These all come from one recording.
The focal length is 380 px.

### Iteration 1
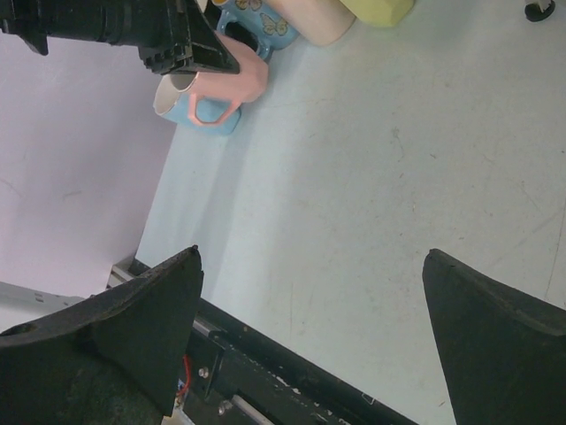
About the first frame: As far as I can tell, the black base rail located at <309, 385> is 415 mm from the camera.
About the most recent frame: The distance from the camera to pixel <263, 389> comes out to 454 mm.

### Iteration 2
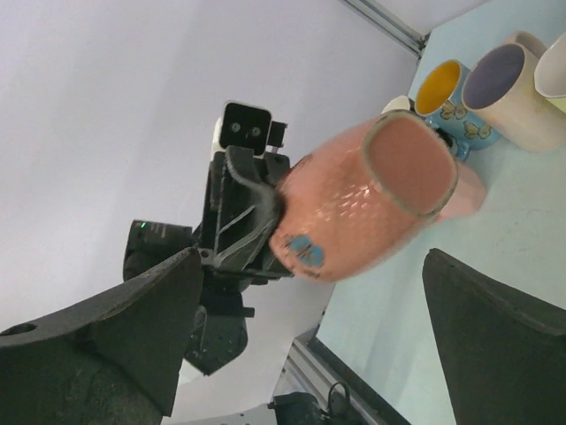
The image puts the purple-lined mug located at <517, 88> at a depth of 383 mm.
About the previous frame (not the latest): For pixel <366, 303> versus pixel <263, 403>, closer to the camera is pixel <366, 303>.
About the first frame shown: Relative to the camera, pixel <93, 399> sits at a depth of 79 mm.
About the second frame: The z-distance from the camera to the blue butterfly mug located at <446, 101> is 482 mm.
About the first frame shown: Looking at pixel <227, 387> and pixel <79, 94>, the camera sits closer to pixel <227, 387>.
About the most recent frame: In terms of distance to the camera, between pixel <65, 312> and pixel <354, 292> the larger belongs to pixel <354, 292>.
